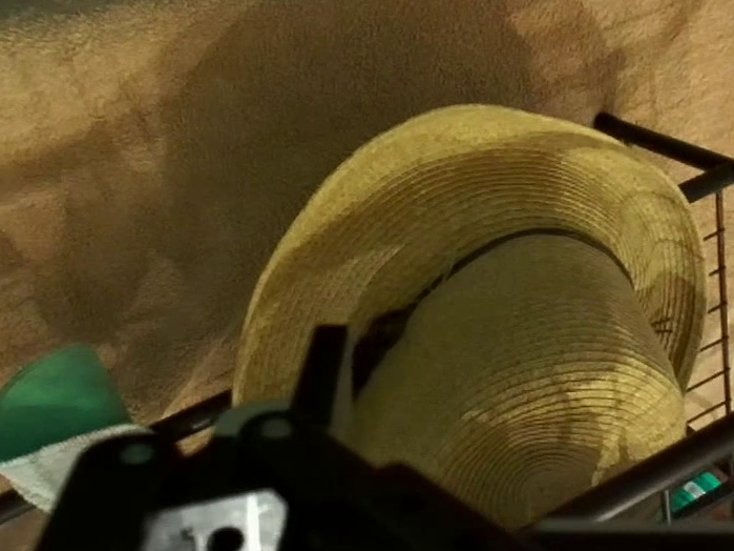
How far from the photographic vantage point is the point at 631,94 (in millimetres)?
590

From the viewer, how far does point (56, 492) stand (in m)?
0.385

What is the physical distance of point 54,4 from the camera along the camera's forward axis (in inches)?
17.30

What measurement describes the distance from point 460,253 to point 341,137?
6.37 inches

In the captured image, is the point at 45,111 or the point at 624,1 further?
the point at 624,1

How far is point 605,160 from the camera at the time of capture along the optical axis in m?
0.417

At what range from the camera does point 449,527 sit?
87 millimetres

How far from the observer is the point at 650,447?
0.341 meters

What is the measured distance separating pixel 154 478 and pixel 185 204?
416 millimetres

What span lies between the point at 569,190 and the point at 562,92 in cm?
18.0

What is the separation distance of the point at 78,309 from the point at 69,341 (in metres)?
0.023

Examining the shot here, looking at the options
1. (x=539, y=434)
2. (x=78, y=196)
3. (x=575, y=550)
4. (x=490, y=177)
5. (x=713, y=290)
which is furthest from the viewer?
(x=713, y=290)

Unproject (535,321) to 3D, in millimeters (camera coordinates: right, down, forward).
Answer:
(77, 21, 351)

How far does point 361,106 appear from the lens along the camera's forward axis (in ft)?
1.701

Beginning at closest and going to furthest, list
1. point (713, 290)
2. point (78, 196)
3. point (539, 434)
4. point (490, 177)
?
point (539, 434)
point (490, 177)
point (78, 196)
point (713, 290)

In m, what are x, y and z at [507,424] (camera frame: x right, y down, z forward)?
(0.061, 0.065, 0.332)

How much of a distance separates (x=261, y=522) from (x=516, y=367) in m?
0.239

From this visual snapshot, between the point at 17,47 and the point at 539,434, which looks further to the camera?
the point at 17,47

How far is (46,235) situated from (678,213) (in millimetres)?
379

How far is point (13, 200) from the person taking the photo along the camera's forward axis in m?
0.465

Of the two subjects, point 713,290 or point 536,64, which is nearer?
point 536,64

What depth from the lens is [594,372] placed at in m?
0.338

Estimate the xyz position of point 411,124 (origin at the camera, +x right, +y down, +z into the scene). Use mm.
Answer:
(22, -75, 384)
